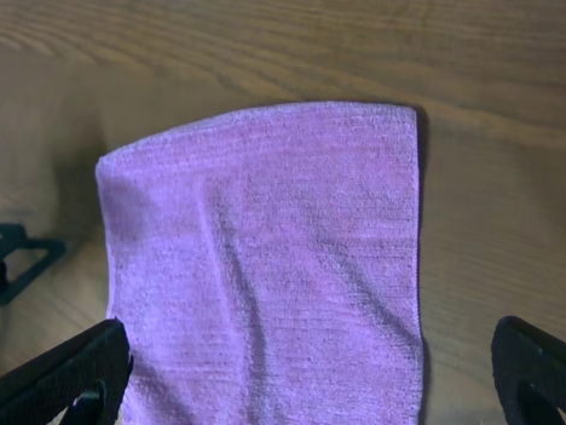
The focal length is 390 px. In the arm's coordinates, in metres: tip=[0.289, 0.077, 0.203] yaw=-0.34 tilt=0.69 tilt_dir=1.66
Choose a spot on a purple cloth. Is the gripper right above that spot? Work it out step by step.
Purple cloth: at (261, 200)
Going straight down, the gripper lands at: (398, 303)
Error right in the picture ≈ -0.113 m
Error up in the picture ≈ 0.084 m
Picture right, in the arm's axes = (cos(yaw), sin(yaw)) = (cos(-0.34), sin(-0.34)) = (0.943, -0.333)
Picture up, in the arm's axes = (-sin(yaw), cos(yaw)) = (0.333, 0.943)
Move = error right × picture right + error up × picture up = -0.113 × (0.943, -0.333) + 0.084 × (0.333, 0.943) = (-0.079, 0.117) m
New position = tip + move = (0.289, 0.077) + (-0.079, 0.117) = (0.210, 0.194) m
Distance to move = √((-0.079)² + 0.117²) = 0.141 m
Lined up (within 0.02 m)? 0.141 ≥ 0.02, so no
